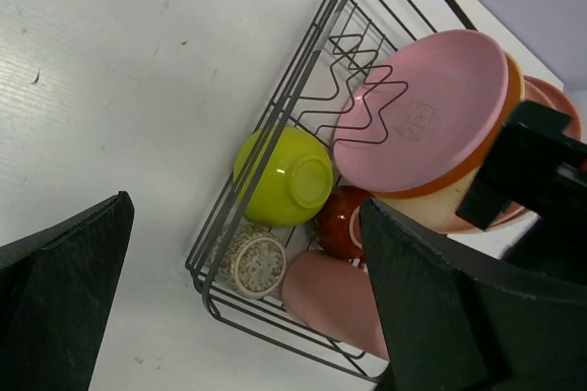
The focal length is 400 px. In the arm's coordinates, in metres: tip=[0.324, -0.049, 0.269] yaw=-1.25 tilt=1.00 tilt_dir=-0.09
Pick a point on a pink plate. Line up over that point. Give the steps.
Pink plate: pixel (439, 119)
Where the gripper would land: (108, 174)
Gap right in the image: about 0.301 m
Gap up in the image: about 0.060 m
Image right, in the arm's axes = (cos(yaw), sin(yaw)) = (cos(-1.25), sin(-1.25)) = (0.315, -0.949)
Image up, in the arm's axes = (-sin(yaw), cos(yaw)) = (0.949, 0.315)
Move = gap right * image right + gap up * image up = 0.301 * (0.315, -0.949) + 0.060 * (0.949, 0.315) = (0.152, -0.267) m
Goal = tip + move = (0.324, -0.049) + (0.152, -0.267) = (0.476, -0.316) m
Distance to move = sqrt(0.152^2 + (-0.267)^2) = 0.307 m
Lined up before moving (within 0.02 m)? 0.307 >= 0.02, so no
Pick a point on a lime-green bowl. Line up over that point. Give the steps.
Lime-green bowl: pixel (295, 187)
Where the gripper would land: (108, 174)
Gap right in the image: about 0.152 m
Gap up in the image: about -0.011 m
Image right, in the arm's axes = (cos(yaw), sin(yaw)) = (cos(-1.25), sin(-1.25)) = (0.315, -0.949)
Image up, in the arm's axes = (-sin(yaw), cos(yaw)) = (0.949, 0.315)
Move = gap right * image right + gap up * image up = 0.152 * (0.315, -0.949) + (-0.011) * (0.949, 0.315) = (0.037, -0.148) m
Goal = tip + move = (0.324, -0.049) + (0.037, -0.148) = (0.361, -0.197) m
Distance to move = sqrt(0.037^2 + (-0.148)^2) = 0.153 m
Lined up before moving (within 0.02 m)? 0.153 >= 0.02, so no
